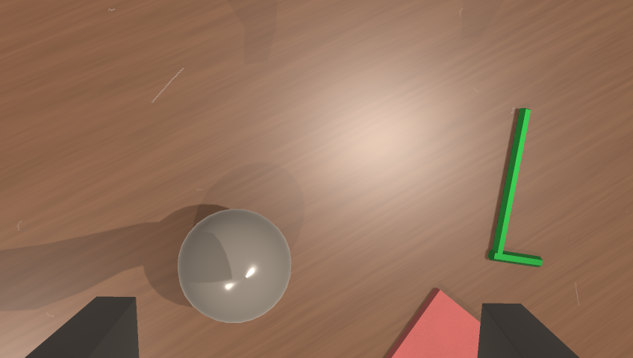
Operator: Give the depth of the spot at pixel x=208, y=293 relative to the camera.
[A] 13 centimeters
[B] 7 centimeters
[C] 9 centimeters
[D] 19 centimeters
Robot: D
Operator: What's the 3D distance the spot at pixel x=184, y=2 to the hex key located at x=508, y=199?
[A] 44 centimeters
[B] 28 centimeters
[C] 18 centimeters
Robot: C
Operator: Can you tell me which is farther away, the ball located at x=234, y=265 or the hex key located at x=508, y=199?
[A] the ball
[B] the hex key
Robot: B
